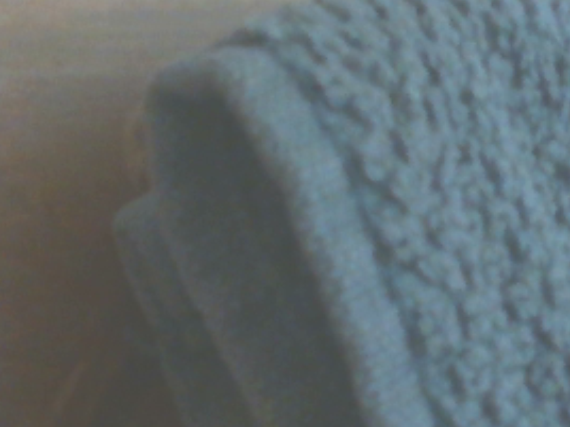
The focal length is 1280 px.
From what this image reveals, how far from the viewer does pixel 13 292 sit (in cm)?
12.2

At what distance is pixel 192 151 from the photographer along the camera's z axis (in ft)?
0.358

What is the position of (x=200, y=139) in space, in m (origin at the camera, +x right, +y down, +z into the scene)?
(-0.007, -0.006, 0.109)

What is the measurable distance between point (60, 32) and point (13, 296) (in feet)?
0.089

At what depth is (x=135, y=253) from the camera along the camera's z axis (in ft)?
0.393

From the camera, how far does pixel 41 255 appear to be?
12.4 cm

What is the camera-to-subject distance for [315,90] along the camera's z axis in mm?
104

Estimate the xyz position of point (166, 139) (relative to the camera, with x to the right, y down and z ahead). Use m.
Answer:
(-0.010, -0.006, 0.109)

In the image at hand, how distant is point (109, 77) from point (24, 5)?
0.011 meters

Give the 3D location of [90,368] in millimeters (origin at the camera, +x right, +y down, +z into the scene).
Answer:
(-19, 15, 125)

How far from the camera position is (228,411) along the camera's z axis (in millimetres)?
119

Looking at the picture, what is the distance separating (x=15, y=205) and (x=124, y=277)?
0.013 metres

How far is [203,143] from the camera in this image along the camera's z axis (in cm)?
10.9

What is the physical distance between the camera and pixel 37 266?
0.404 ft

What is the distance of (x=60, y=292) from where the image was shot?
0.408ft
